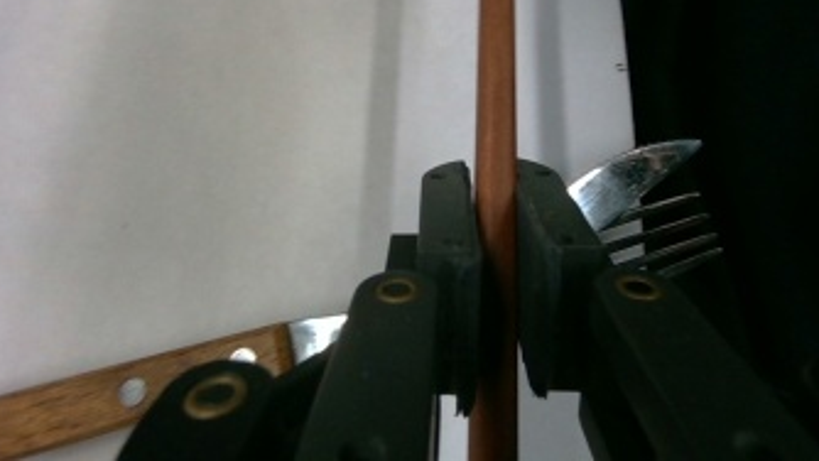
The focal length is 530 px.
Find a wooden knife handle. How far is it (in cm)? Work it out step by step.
Position in the image: (79, 408)
Opposite edges: (99, 370), (115, 427)
Size in pixels = √((115 − 99)² + (427 − 370)²) = 59 px
Physical size ≈ 1.4 cm
Depth = focal length × physical size ÷ size in pixels = 530 × 1.4 ÷ 59 = 12.6 cm
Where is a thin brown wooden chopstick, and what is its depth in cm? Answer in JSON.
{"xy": [494, 57], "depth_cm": 10.5}
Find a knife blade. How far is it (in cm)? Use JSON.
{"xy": [633, 177], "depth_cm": 13.4}
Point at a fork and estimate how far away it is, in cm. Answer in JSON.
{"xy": [663, 234], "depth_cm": 12.9}
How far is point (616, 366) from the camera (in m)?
0.061
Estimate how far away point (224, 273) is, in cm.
14.3
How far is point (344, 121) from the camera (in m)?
0.156
